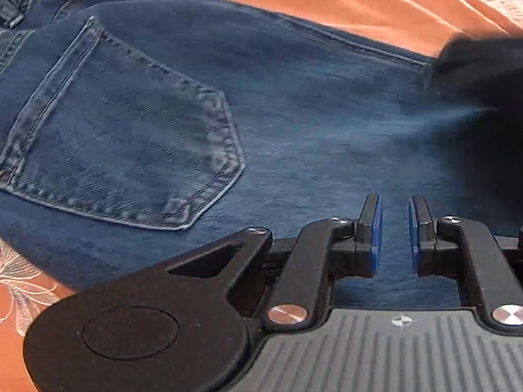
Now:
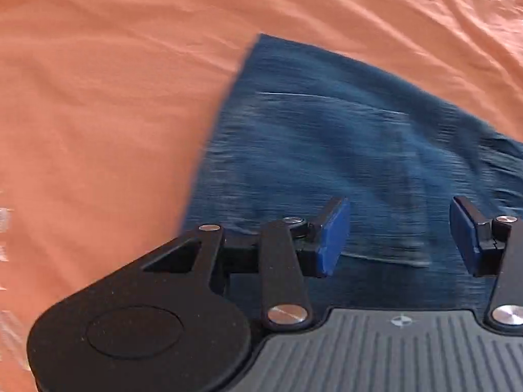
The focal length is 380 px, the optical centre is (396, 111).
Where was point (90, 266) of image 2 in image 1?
hidden
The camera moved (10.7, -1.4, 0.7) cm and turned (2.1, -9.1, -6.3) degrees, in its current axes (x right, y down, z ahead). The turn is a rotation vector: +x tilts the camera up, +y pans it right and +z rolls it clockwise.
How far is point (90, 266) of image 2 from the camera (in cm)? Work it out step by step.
In image 1: hidden, so can't triangulate
Estimated depth ≈ 17.2 cm
